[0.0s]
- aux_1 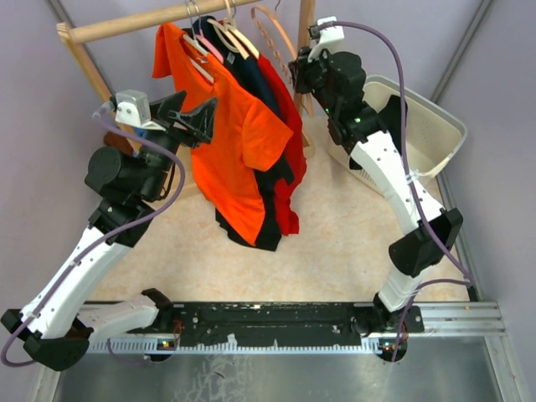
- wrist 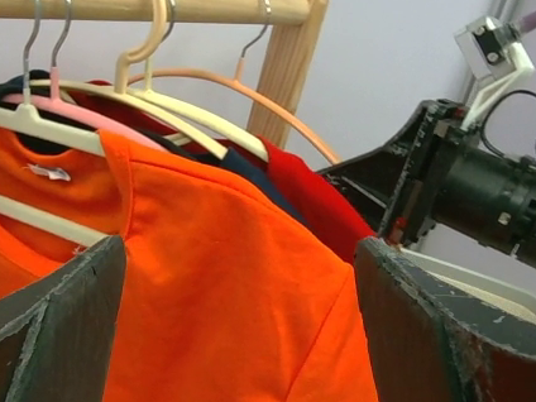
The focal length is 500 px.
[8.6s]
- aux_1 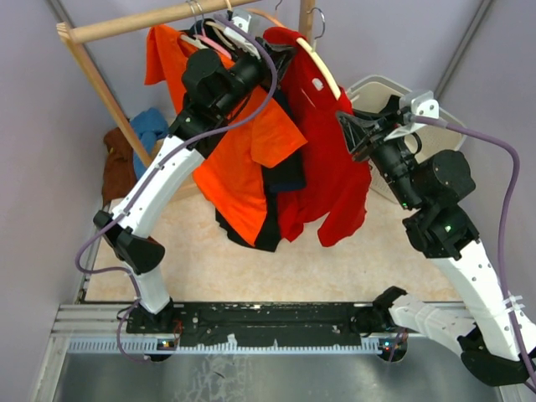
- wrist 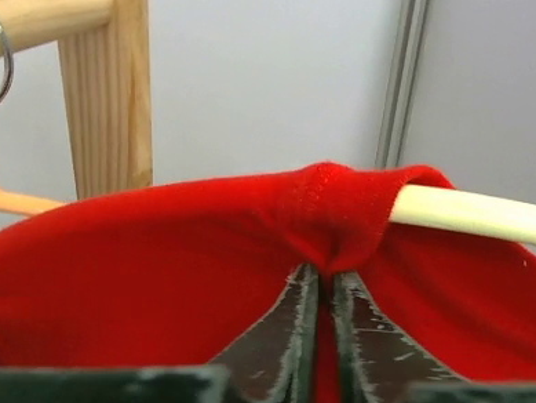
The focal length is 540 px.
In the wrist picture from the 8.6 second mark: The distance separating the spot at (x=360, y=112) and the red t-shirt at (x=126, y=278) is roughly 65.6cm.
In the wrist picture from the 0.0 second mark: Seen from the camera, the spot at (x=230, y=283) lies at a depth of 24.3cm.
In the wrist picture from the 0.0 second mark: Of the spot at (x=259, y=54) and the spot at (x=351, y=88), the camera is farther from the spot at (x=351, y=88).
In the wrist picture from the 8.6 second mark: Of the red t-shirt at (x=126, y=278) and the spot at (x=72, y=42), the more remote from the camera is the spot at (x=72, y=42).
